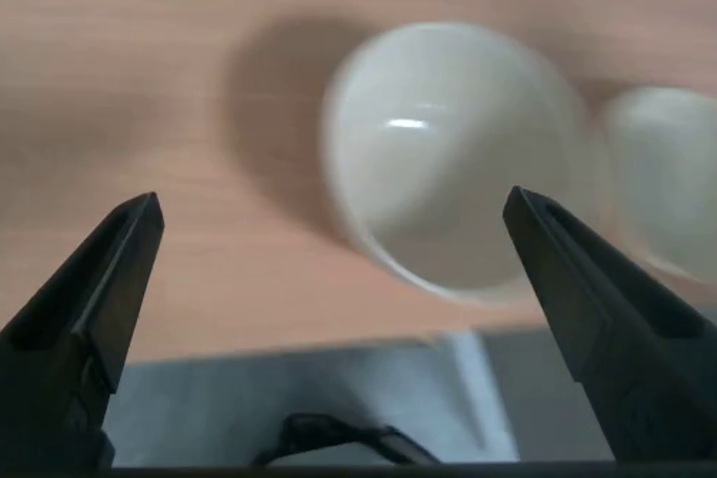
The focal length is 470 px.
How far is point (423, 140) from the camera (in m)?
0.31
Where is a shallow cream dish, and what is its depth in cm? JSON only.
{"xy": [684, 180], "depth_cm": 35.4}
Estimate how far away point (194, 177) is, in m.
0.28
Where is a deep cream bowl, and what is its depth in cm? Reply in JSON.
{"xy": [452, 157], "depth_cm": 30.3}
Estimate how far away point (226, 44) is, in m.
0.30
